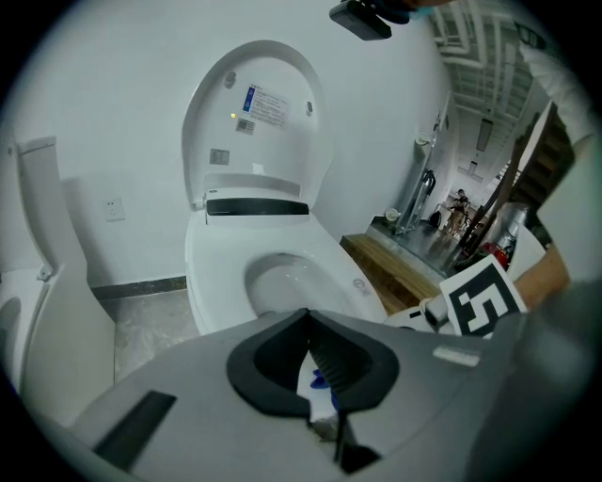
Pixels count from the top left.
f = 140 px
measured depth of point [271, 306]: 471 mm
point [345, 207] depth value: 956 mm
depth to point [307, 116]: 400 mm
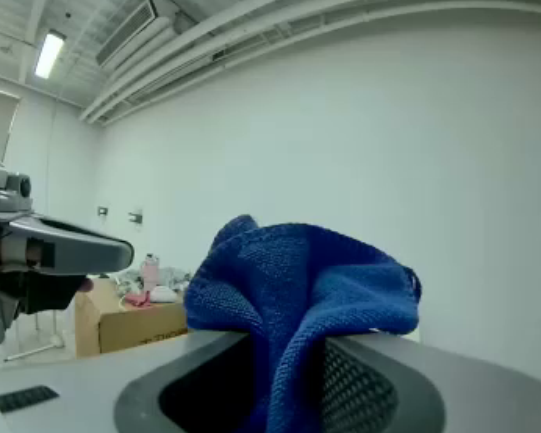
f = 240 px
measured depth of point [407, 239]: 1069 mm
point [316, 13] depth value: 1373 mm
depth to point [252, 246]: 107 mm
